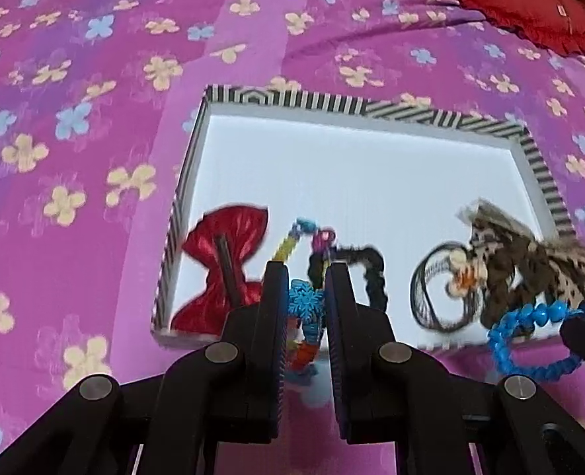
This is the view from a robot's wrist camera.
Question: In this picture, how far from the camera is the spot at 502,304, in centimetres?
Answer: Maybe 27.7 centimetres.

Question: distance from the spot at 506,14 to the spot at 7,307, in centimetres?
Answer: roughly 83.1 centimetres

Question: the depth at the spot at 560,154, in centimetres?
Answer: Roughly 41.3 centimetres from the viewpoint.

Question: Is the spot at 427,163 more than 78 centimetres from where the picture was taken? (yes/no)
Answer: No

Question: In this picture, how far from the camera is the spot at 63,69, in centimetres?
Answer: Depth: 38.8 centimetres.

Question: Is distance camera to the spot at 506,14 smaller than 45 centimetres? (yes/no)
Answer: No

